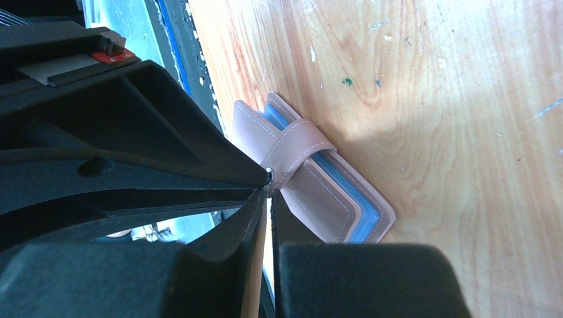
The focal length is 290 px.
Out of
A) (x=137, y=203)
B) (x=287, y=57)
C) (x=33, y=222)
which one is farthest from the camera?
(x=287, y=57)

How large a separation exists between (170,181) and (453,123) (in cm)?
10.5

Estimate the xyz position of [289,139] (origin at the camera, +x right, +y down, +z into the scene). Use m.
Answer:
(0.005, -0.009, 0.145)

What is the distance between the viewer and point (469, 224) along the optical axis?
0.102 meters

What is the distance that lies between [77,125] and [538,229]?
0.155m

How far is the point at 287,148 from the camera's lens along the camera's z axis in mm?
144

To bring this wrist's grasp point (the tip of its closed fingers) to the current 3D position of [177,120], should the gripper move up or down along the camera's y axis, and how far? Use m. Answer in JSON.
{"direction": "up", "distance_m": 0.037}

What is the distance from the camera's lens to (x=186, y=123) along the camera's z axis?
5.47 inches

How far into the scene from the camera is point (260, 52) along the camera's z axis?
18.0 centimetres

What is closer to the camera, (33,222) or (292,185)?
(33,222)

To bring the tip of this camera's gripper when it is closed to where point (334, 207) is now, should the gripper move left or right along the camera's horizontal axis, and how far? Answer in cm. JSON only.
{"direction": "right", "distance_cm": 3.2}

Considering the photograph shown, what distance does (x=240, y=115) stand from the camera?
0.175 meters

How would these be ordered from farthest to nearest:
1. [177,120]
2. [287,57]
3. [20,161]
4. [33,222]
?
[287,57] → [177,120] → [33,222] → [20,161]

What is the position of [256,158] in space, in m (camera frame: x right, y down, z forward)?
(-0.013, 0.001, 0.169)

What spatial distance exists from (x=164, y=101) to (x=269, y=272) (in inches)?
8.47

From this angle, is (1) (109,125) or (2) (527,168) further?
(1) (109,125)

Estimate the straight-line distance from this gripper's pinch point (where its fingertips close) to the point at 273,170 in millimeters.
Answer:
13

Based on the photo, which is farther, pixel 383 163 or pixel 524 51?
pixel 383 163

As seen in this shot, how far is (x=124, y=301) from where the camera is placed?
30 mm

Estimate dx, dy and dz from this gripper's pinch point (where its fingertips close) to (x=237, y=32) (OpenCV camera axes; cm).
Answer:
(-2.3, -10.6, 4.7)

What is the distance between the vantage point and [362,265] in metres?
0.032

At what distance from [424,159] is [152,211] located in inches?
4.38

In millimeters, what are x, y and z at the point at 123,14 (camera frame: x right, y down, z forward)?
(-255, -236, 466)

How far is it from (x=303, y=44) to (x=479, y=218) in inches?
4.31

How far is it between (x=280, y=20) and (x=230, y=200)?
101 mm

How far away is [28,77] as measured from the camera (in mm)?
90

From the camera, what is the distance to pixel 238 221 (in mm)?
97
